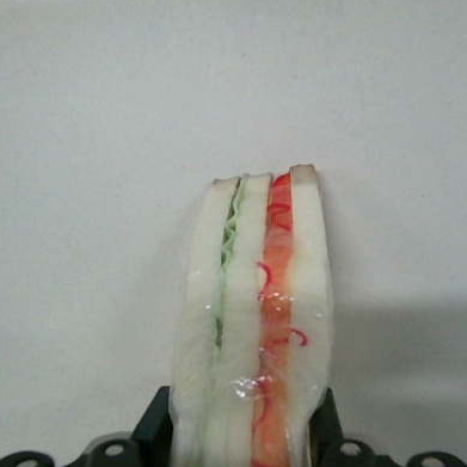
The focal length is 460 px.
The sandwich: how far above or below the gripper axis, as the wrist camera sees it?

The sandwich is 2.7 centimeters up.

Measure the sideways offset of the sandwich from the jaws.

Should be 0.4 centimeters to the right.

